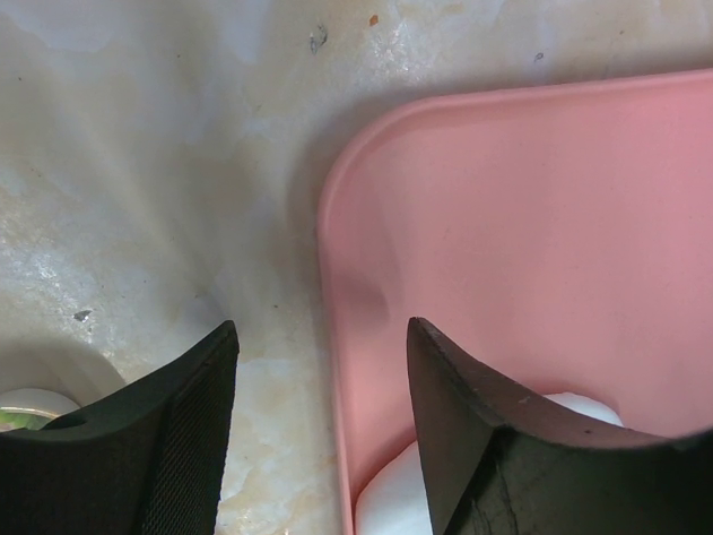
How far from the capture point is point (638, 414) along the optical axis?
0.225 metres

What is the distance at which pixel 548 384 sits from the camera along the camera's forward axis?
199 millimetres

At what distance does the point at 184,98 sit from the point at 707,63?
0.163m

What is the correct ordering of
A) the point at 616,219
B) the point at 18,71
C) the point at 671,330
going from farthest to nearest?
the point at 671,330
the point at 616,219
the point at 18,71

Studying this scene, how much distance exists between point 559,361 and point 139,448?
0.170m

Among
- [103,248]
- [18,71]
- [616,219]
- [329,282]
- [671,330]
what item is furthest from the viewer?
[671,330]

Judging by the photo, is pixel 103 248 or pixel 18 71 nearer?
pixel 18 71

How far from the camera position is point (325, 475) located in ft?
0.620

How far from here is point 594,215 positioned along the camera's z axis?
172 millimetres

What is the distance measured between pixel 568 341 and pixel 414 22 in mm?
131

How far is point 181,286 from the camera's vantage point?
0.141 meters

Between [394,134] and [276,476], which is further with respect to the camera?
[276,476]

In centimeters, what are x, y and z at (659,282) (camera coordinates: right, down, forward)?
(11.6, 0.6, 19.4)

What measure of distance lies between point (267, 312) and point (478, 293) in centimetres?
7.3

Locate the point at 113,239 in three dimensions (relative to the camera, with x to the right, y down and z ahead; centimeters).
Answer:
(-6.7, -0.8, 13.0)

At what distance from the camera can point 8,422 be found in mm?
139

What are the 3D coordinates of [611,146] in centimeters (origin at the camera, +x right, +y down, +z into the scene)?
(8.2, -3.9, 16.2)

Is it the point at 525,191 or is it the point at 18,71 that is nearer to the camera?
the point at 18,71

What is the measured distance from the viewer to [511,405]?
0.084 m

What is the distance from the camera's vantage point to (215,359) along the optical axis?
112 millimetres

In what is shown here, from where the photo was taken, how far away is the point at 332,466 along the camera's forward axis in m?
0.188

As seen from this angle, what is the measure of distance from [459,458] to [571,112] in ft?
0.371
